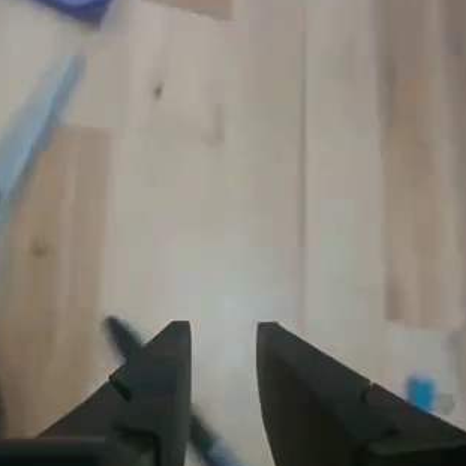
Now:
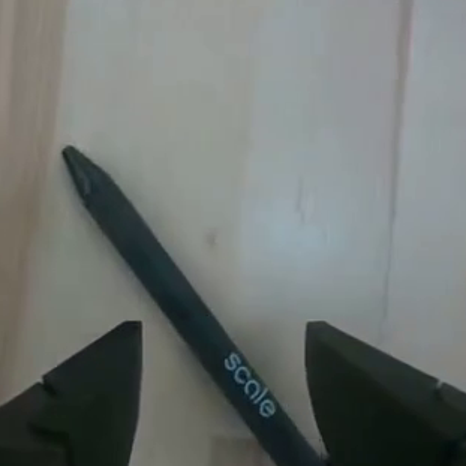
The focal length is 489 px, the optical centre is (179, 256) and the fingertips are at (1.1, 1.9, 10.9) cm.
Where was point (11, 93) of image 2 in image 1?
[70, 281]
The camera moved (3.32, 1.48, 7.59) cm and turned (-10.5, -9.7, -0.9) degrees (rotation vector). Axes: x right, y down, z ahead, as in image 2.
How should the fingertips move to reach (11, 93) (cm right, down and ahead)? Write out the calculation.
In image 1: (70, 281)
Lens distortion: small
Corrected for the turn = (70, 281) rotated by (10.5, 9.7, 0.9) degrees = (155, 190)
Parallax in x = 155 - 11 = 144 px
Pixels from centre = 155 - 179 = -24 px
Depth = (focal length * move right - pixels from centre * move ahead) / parallax = (489 * 3.32 - (-24) * 7.59) / 144 = (1623.48 - (-182.16)) / 144 = 1805.64 / 144 = 12.5 cm
Right of the camera = (x - centre x) * depth / focal length = (11 - 179) * 12.5 / 489 = -4.3 cm
Down from the camera = (y - centre y) * depth / focal length = (93 - 256) * 12.5 / 489 = -4.2 cm
Offset = (right, down, depth) - fingertips = (-4.3, -4.2, 12.5) - (1.1, 1.9, 10.9) = (-5.4, -6.1, 1.6) cm
Would closing now pinch that exact spot? no
